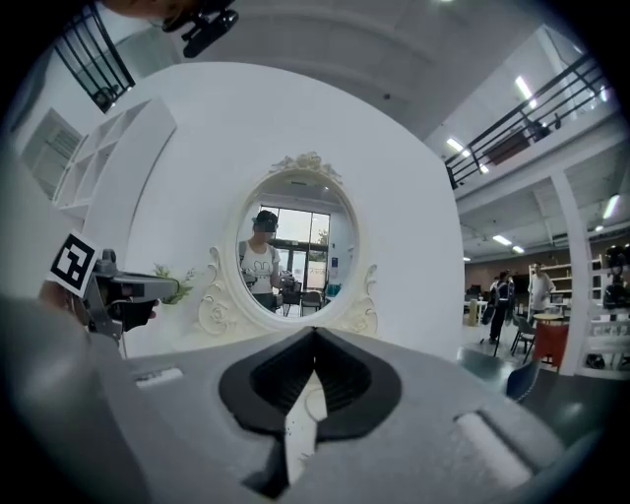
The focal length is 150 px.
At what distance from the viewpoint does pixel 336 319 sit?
0.51 meters

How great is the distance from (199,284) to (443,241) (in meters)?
1.19

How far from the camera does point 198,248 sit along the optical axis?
1.514ft

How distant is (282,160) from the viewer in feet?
1.78

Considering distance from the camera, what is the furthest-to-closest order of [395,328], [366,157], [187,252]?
1. [366,157]
2. [395,328]
3. [187,252]

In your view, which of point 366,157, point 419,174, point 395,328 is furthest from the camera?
point 419,174

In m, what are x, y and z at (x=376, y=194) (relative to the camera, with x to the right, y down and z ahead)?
(0.275, -0.266, 0.636)

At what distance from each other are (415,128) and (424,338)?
4954 mm

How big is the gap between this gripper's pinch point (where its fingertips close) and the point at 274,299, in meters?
0.45

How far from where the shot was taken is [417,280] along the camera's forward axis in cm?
61.2

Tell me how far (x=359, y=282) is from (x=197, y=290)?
23.54 inches

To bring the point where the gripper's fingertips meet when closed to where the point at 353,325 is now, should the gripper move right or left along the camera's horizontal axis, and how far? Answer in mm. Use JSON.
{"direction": "right", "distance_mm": 144}

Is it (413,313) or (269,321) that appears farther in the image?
(413,313)

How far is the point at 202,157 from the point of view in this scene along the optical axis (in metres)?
0.51

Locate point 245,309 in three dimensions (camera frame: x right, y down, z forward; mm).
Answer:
(-239, 193, 450)

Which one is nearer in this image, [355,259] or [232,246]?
[232,246]

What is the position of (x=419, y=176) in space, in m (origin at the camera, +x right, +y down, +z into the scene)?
(0.633, -0.464, 0.752)

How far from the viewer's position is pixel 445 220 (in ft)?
2.43

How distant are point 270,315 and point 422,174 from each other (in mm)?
1133

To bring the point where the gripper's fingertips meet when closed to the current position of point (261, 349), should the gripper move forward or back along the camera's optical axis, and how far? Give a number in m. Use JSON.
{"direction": "back", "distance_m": 0.039}

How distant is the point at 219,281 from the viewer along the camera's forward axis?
0.45 metres

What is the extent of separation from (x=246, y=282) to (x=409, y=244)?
0.71 meters

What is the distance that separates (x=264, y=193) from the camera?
554 millimetres

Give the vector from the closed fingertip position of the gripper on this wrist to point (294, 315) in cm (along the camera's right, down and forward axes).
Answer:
(-7.5, 18.0, 40.8)

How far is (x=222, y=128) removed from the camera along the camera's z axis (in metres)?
0.55

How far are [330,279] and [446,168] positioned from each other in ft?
4.29

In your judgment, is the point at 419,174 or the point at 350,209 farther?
the point at 419,174
